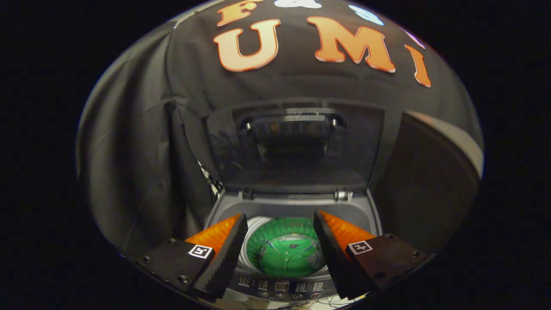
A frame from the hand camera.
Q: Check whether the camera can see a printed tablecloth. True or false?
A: false
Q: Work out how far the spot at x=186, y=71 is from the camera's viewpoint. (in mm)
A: about 443 millimeters
